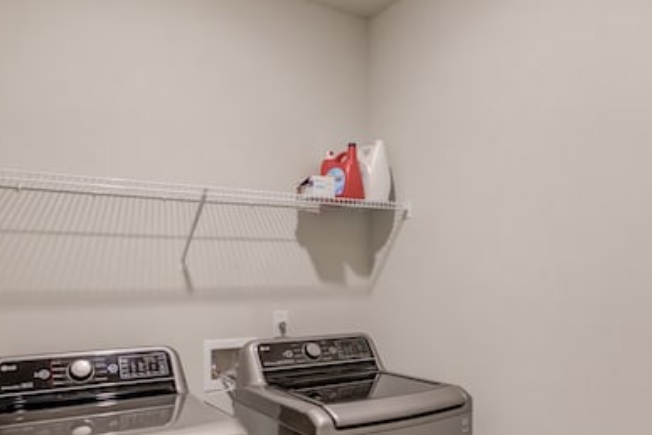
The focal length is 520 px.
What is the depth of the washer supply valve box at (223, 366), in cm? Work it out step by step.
Opposite edges: (223, 338), (223, 390)
True size ≈ 21.6 cm
Apparent size = 390 - 338 = 52 px
Distance from the camera = focal length · true size / apparent size = 520 · 21.6 / 52 = 216.0 cm
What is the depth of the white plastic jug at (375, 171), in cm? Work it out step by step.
Opposite edges: (373, 141), (382, 203)
True size ≈ 28.5 cm
Apparent size = √((382 - 373)² + (203 - 141)²) = 63 px
Distance from the camera = focal length · true size / apparent size = 520 · 28.5 / 63 = 235.2 cm
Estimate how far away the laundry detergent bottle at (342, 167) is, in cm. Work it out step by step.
Opposite edges: (350, 142), (350, 200)
True size ≈ 25.5 cm
Apparent size = 200 - 142 = 58 px
Distance from the camera = focal length · true size / apparent size = 520 · 25.5 / 58 = 228.6 cm
